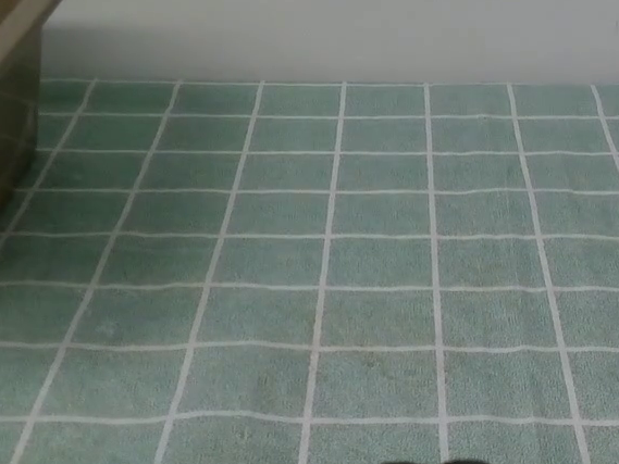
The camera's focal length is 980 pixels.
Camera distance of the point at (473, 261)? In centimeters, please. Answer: Approximately 43.7 cm
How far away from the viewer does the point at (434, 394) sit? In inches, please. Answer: Approximately 14.4 in
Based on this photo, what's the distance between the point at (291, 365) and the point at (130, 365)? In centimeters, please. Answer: Approximately 6.2 cm
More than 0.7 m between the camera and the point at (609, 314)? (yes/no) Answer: No
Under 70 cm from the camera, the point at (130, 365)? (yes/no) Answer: Yes
